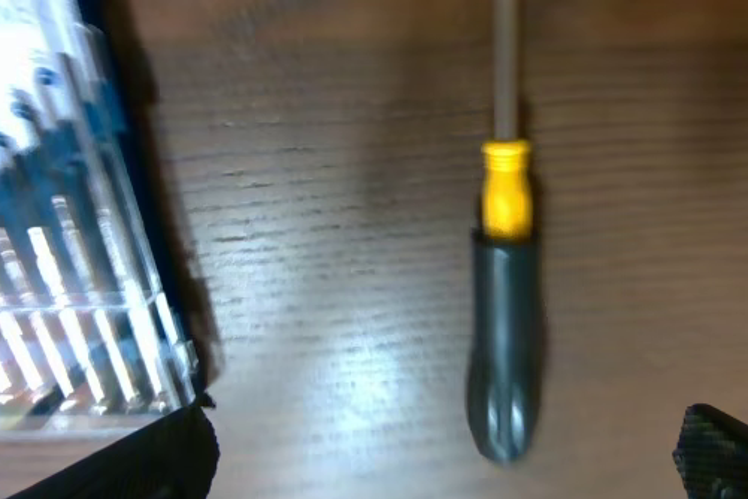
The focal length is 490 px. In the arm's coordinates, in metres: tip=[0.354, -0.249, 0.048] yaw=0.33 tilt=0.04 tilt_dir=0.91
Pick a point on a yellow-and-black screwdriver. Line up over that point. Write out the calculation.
Yellow-and-black screwdriver: at (505, 329)
Where the gripper would land: (436, 304)
Gap right in the image ≈ 0.018 m
Gap up in the image ≈ 0.000 m
Image right, in the arm's axes = (cos(yaw), sin(yaw)) = (cos(0.33), sin(0.33)) = (0.946, 0.324)
Image up, in the arm's axes = (-sin(yaw), cos(yaw)) = (-0.324, 0.946)
Move = gap right · image right + gap up · image up = 0.018 · (0.946, 0.324) + 0.000 · (-0.324, 0.946) = (0.017, 0.006) m
Target = tip + move = (0.354, -0.249) + (0.017, 0.006) = (0.371, -0.243) m
Distance to move = √(0.017² + 0.006²) = 0.018 m
Lined up before the move (within 0.02 m)? 0.018 < 0.02, so yes
